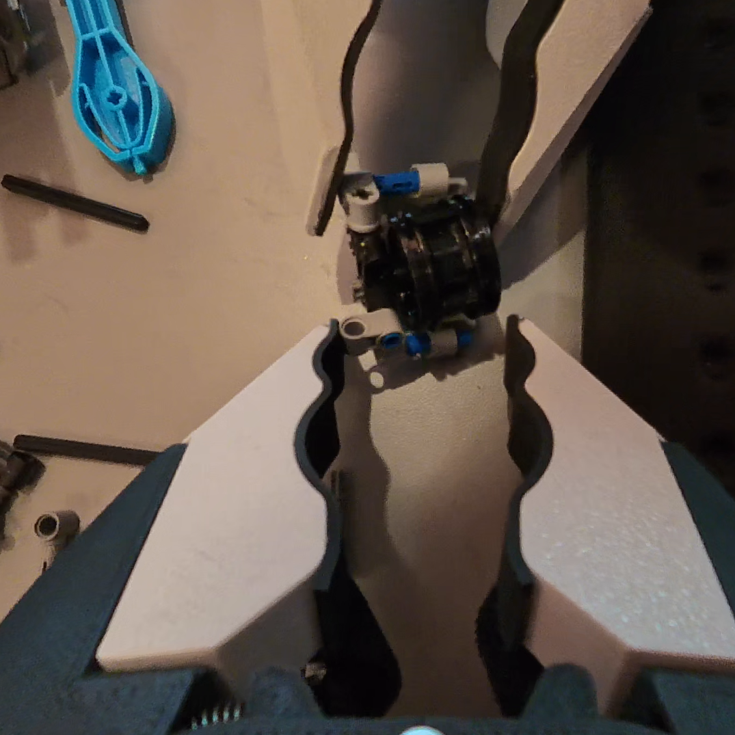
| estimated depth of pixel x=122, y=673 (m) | 0.063 |
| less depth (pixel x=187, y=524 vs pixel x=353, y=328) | pixel x=187, y=524 |
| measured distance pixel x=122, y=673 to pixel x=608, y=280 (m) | 0.124 |
